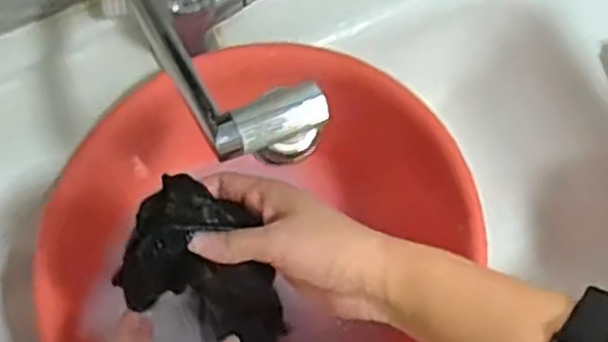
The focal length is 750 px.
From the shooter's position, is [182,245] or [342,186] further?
[342,186]

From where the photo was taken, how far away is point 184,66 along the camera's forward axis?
0.47 m

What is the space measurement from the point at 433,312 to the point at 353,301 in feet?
0.17

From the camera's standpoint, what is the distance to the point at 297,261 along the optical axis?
1.376 feet

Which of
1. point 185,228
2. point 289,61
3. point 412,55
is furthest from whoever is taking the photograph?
point 412,55

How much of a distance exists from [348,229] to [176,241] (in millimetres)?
102

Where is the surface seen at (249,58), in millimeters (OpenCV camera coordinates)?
(-47, -93, 650)

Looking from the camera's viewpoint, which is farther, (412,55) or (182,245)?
(412,55)

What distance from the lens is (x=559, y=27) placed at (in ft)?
2.44

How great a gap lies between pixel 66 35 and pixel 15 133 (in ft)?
0.39

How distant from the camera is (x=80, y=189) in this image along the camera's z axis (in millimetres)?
652

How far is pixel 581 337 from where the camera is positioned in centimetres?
37.3

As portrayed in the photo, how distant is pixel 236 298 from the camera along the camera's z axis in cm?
47.2

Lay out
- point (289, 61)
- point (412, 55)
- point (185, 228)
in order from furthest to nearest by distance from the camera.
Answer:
point (412, 55), point (289, 61), point (185, 228)

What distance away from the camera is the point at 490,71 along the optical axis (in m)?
0.79

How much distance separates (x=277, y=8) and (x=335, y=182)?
0.567 ft

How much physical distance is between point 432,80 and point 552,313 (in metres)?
0.47

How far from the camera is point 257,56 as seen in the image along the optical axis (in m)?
0.65

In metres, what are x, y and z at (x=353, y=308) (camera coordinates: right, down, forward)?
(0.029, 0.081, 0.435)

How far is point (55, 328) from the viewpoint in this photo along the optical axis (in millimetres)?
621

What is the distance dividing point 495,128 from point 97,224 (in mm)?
411

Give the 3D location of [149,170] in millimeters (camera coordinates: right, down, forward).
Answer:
(-135, 1, 658)
